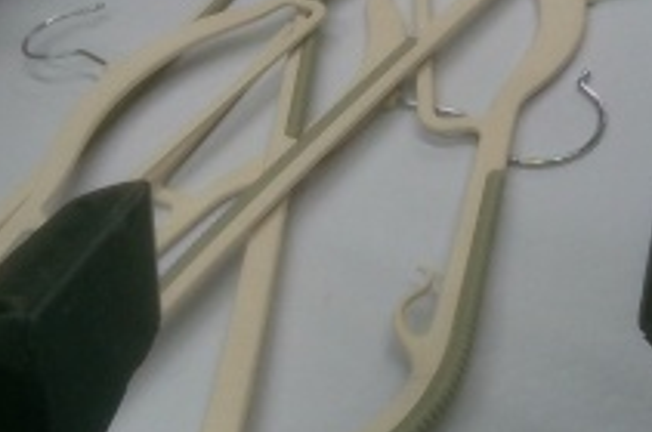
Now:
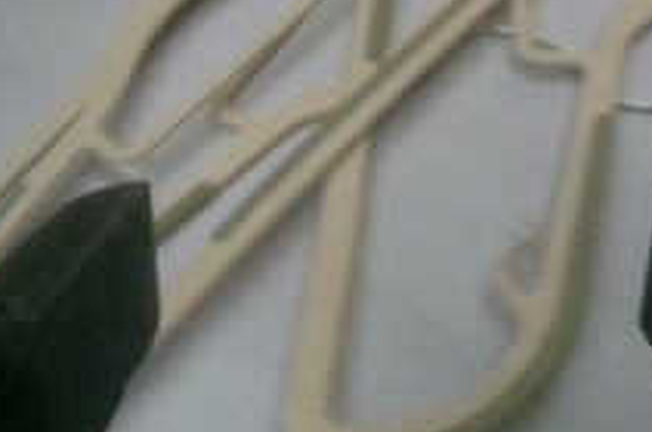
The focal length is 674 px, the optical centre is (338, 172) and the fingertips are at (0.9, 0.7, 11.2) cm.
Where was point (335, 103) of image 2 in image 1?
[257, 175]
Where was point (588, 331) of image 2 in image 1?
[476, 367]
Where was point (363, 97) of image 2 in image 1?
[282, 166]
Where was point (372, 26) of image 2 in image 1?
[293, 105]
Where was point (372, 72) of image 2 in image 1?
[291, 145]
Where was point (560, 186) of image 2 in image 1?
[457, 238]
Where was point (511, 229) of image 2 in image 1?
[411, 279]
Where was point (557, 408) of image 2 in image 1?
out of view
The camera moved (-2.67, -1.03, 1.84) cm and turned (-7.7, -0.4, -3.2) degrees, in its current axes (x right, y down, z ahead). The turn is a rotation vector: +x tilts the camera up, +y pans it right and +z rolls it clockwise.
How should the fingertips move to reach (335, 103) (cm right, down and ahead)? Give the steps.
Match in image 1: (257, 175)
Lens distortion: small
Without the rotation = (257, 175) rotated by (7.7, 0.4, 3.2) degrees = (264, 80)
Parallax in x = 264 - 335 = -71 px
Pixels from centre = 264 - 338 = -74 px
Depth = (focal length × move right - pixels from centre × move ahead) / parallax = (674 × (-2.67) - (-74) × 1.84) / (-71) = (-1799.58 - (-136.16)) / (-71) = -1663.42 / (-71) = 23.4 cm
Right of the camera = (x - centre x) × depth / focal length = (335 - 338) × 23.4 / 674 = -0.1 cm
Down from the camera = (y - centre y) × depth / focal length = (103 - 172) × 23.4 / 674 = -2.4 cm
Offset = (right, down, depth) - fingertips = (-0.1, -2.4, 23.4) - (0.9, 0.7, 11.2) = (-1.0, -3.1, 12.2) cm
Between the fingers? no
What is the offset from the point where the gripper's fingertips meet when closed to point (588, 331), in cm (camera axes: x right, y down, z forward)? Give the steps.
Match in image 1: (476, 367)
Lens distortion: small
Without the rotation = (476, 367) rotated by (7.7, 0.4, 3.2) degrees = (468, 279)
Parallax in x = 468 - 588 = -120 px
Pixels from centre = 468 - 338 = 130 px
Depth = (focal length × move right - pixels from centre × move ahead) / parallax = (674 × (-2.67) - 130 × 1.84) / (-120) = (-1799.58 - 239.2) / (-120) = -2038.78 / (-120) = 17.0 cm
Right of the camera = (x - centre x) × depth / focal length = (588 - 338) × 17.0 / 674 = 6.3 cm
Down from the camera = (y - centre y) × depth / focal length = (331 - 172) × 17.0 / 674 = 4.0 cm
Offset = (right, down, depth) - fingertips = (6.3, 4.0, 17.0) - (0.9, 0.7, 11.2) = (5.4, 3.3, 5.8) cm
Between the fingers? no
